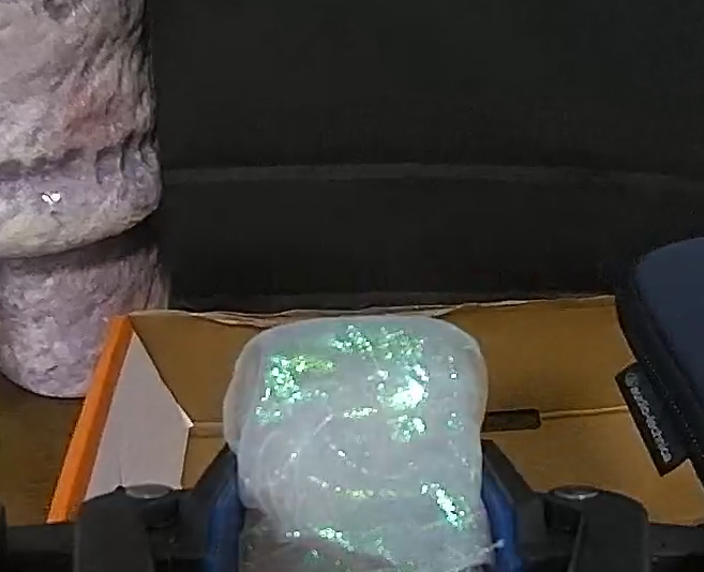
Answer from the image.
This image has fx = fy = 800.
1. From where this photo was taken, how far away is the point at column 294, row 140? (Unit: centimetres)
33.5 centimetres.
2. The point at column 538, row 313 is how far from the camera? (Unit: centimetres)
35.3 centimetres.
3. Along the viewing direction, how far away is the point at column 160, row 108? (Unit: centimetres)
32.8 centimetres.
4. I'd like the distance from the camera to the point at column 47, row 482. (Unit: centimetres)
35.3 centimetres.
